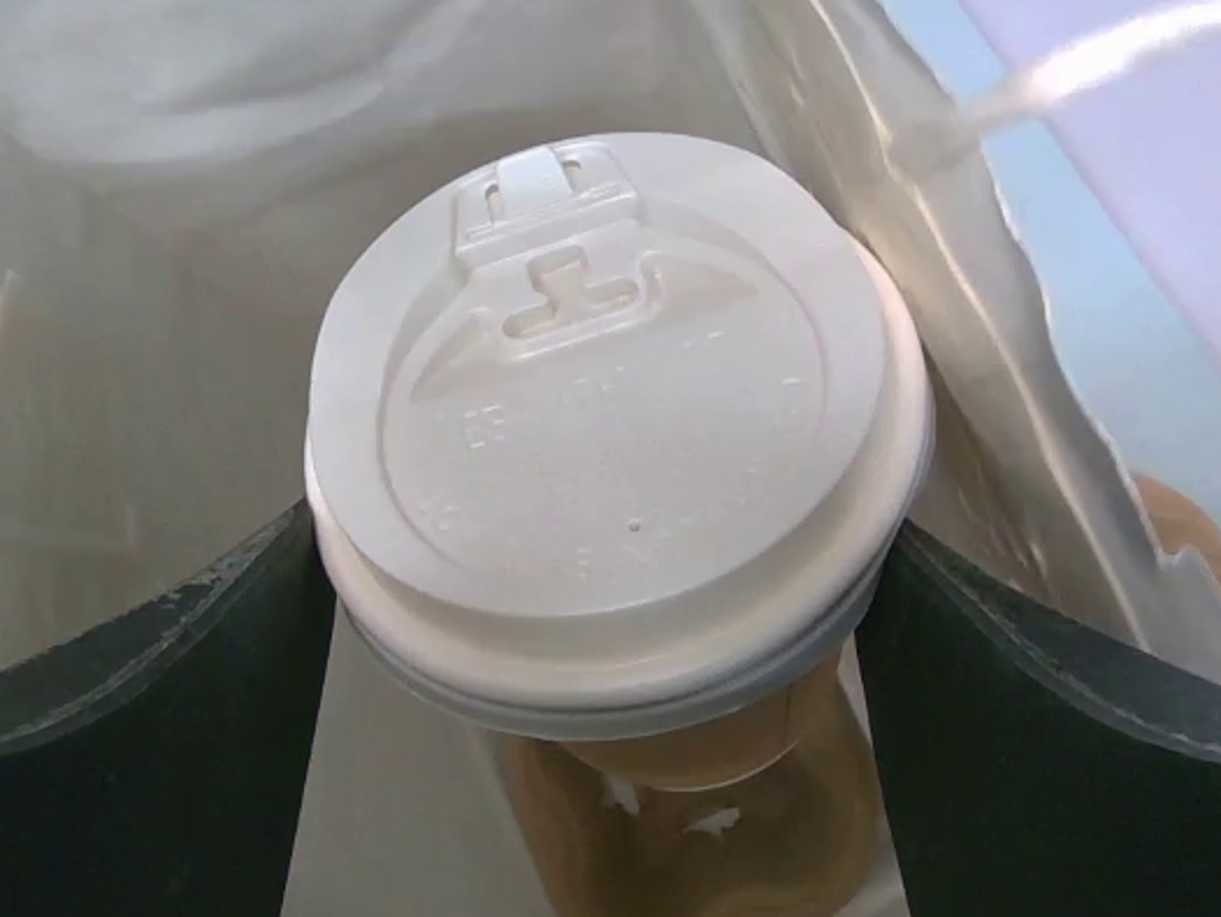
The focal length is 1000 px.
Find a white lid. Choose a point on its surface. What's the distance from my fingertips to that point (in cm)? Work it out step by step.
Where the fingertips would meet: at (593, 527), depth ≈ 14.9 cm
White lid: at (620, 412), depth ≈ 12.8 cm
Forward = object depth - fingertip depth = 12.8 - 14.9 = -2.1 cm
Right of the fingertips ≈ 0.4 cm
Down from the fingertips ≈ -1.7 cm
Total distance = √(forward² + right² + down²) = √((-2.1)² + 0.4² + (-1.7)²) = 2.7 cm
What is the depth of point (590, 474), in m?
0.124
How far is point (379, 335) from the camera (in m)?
0.136
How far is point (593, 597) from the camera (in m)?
0.114
